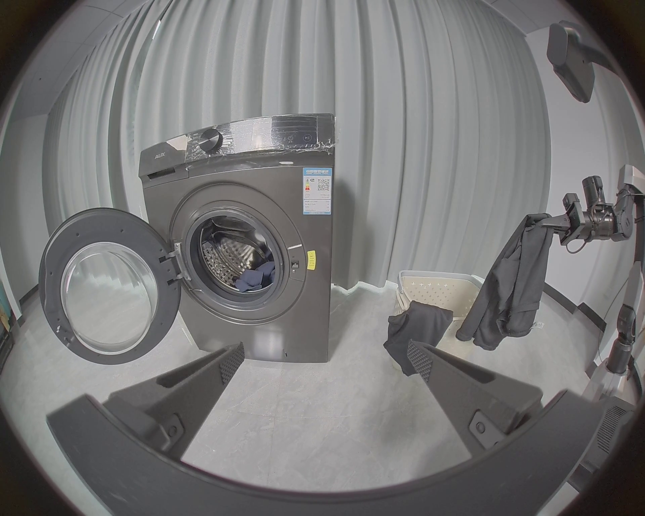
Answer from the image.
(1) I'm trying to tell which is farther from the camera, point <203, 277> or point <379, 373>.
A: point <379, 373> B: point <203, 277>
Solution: A
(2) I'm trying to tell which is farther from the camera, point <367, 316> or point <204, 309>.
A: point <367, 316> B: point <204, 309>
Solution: A
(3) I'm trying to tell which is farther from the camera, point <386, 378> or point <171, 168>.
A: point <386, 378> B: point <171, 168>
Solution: A
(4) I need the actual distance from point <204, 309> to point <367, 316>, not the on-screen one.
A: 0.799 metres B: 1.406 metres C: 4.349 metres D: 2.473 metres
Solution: A
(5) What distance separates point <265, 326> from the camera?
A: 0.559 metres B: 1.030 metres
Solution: A
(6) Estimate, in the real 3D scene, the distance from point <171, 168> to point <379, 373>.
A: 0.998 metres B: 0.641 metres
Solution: A
